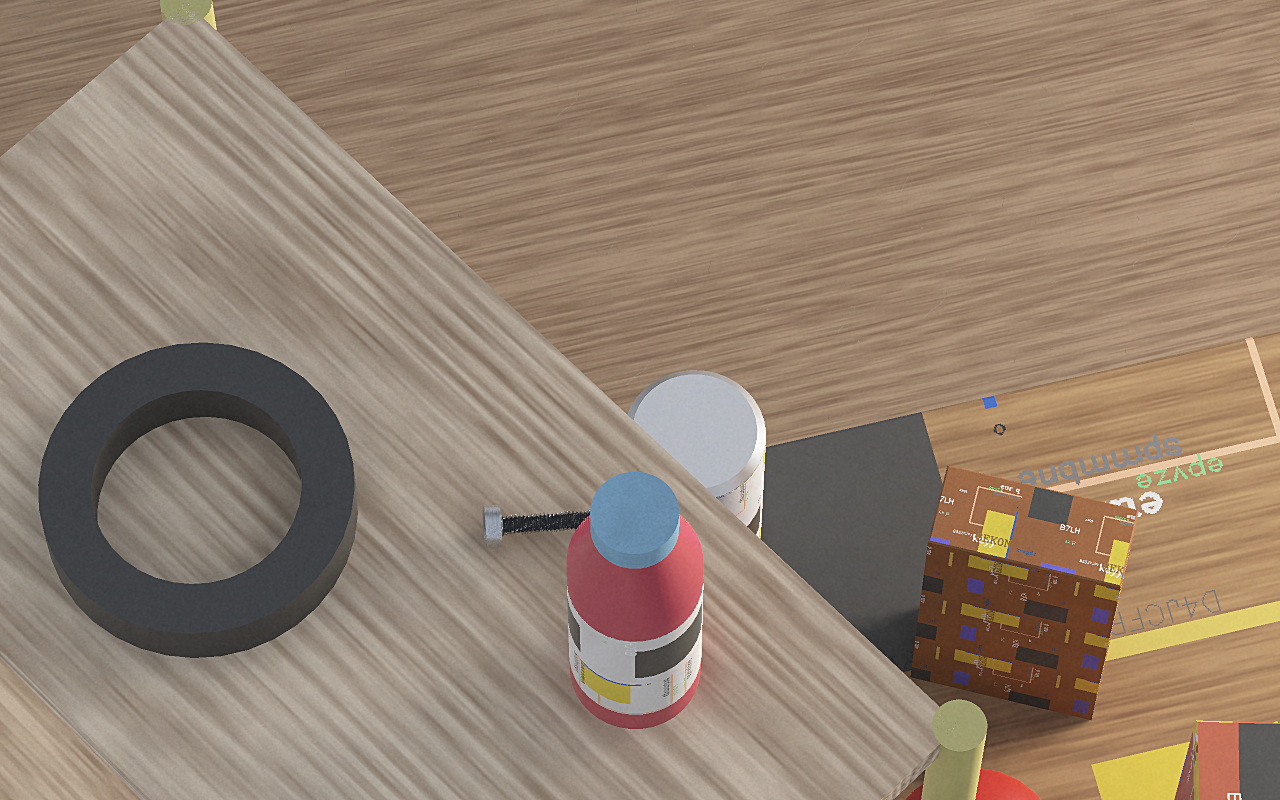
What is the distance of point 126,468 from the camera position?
6.334ft

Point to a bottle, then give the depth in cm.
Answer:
(635, 604), 179.0 cm

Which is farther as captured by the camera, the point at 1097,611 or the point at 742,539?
the point at 1097,611

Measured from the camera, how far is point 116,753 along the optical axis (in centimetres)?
188.6

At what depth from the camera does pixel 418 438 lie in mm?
1936

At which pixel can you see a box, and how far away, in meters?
[1021,591], 2.391 meters

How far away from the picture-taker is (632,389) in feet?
10.771

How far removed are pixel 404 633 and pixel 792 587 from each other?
14.1 centimetres

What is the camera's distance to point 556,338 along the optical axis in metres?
3.297

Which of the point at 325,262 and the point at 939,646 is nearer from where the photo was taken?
the point at 325,262

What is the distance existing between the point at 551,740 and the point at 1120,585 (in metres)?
0.533

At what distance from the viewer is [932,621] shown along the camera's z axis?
2.450 metres

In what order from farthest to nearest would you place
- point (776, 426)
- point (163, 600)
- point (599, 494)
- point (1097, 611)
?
point (776, 426)
point (1097, 611)
point (163, 600)
point (599, 494)

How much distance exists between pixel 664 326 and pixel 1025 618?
90.9 cm

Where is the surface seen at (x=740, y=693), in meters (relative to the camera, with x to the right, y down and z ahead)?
(0.036, 0.105, 1.895)

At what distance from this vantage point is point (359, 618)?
1.907m

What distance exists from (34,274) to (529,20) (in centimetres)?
144.8

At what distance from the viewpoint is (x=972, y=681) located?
2506 mm

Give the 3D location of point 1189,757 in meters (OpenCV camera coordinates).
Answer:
(0.245, 0.159, 2.347)
